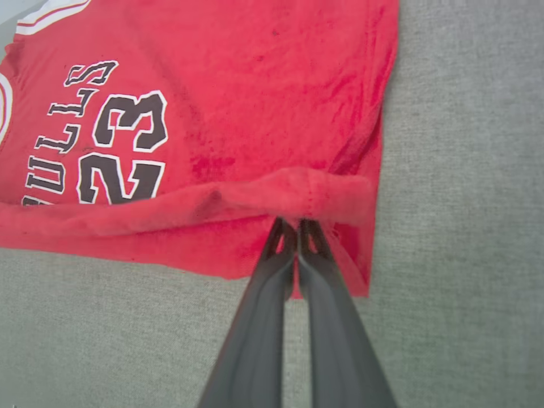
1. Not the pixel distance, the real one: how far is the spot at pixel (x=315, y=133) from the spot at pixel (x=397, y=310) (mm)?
I'd say 97 millimetres.
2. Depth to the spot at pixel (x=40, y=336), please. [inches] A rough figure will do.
Looks like 9 inches.
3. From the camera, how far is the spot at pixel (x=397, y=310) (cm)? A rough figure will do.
About 12 centimetres from the camera.
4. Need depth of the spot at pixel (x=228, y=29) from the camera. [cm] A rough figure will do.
That's 19 centimetres.
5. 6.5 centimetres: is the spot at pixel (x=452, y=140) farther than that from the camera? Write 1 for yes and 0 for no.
1
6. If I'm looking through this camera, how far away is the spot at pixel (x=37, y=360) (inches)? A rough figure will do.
Maybe 9 inches.
